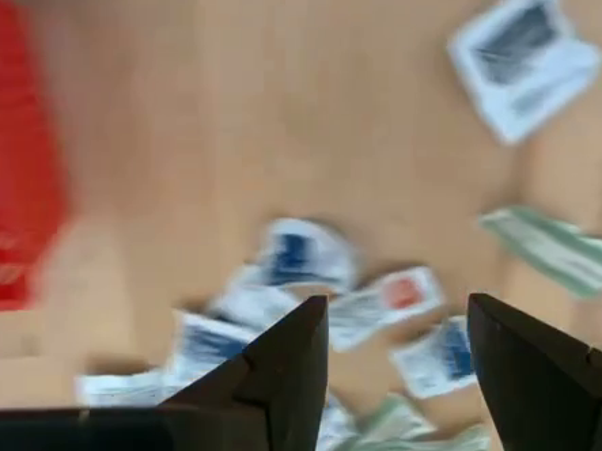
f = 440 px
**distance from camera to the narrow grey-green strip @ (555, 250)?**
20.6 cm.

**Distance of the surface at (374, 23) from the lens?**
17.7 cm.

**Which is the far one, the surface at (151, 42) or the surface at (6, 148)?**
The surface at (151, 42).

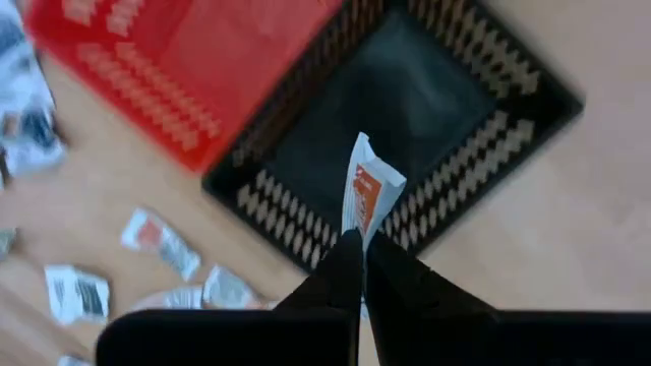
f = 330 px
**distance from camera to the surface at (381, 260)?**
7.9 cm.

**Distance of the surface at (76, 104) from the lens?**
22.7 cm.

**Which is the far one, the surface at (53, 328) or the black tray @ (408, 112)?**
The surface at (53, 328).

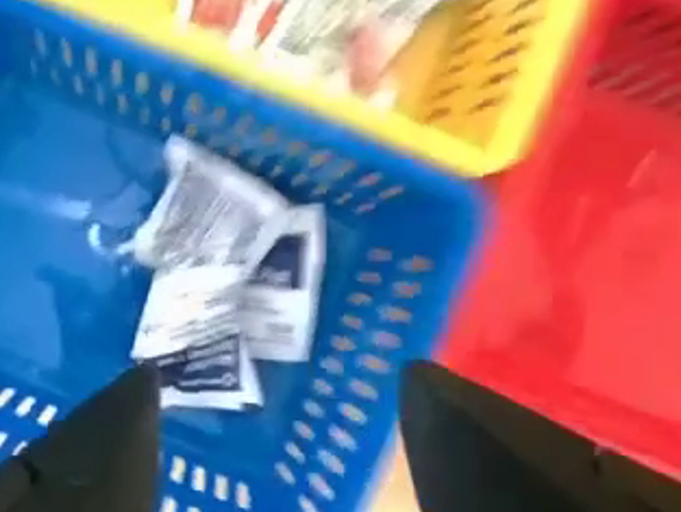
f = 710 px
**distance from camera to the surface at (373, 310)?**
19.6 cm.

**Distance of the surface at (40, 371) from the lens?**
20.1 cm.

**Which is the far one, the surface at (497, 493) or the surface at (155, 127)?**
The surface at (155, 127).

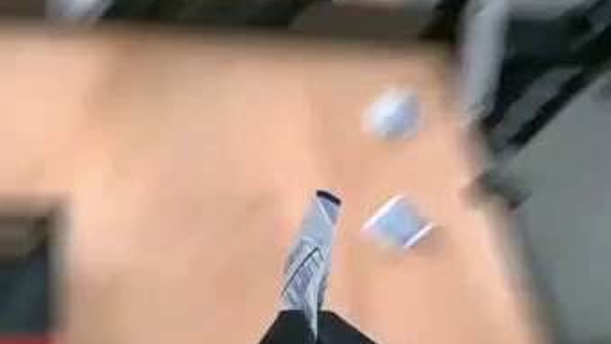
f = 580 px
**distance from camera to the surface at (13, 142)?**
51.1 cm.

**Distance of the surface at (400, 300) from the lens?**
52.6 cm.

